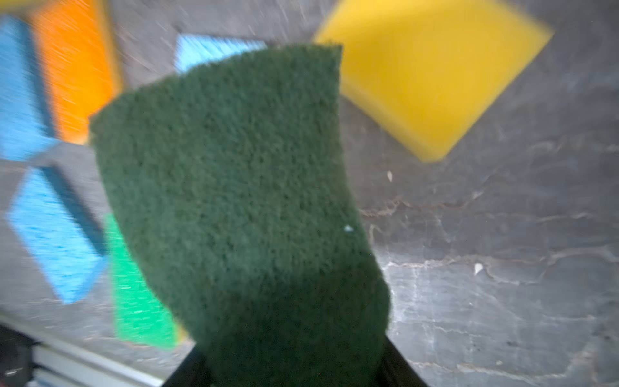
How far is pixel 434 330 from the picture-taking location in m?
0.153

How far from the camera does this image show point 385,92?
122 millimetres

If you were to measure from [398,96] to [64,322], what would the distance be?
0.413 m

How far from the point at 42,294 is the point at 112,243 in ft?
0.574

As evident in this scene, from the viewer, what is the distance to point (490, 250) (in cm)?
14.0

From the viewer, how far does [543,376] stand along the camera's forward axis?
0.452ft

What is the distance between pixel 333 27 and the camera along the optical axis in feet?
0.415

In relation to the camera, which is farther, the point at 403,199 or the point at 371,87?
the point at 403,199

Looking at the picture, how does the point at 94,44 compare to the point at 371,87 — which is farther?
the point at 94,44

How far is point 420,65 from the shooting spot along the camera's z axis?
0.116 metres

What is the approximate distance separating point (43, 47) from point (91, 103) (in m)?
0.078

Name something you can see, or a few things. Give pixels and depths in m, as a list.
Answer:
- yellow sponge [432,84]: 0.115 m

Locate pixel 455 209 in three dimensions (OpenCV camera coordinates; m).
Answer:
(0.106, 0.010, 0.143)

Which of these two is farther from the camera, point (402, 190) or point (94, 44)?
point (94, 44)

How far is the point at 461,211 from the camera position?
0.468 ft

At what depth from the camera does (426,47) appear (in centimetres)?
11.5

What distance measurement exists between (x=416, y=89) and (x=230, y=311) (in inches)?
5.17

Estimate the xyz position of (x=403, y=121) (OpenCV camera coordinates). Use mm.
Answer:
(60, -38, 121)
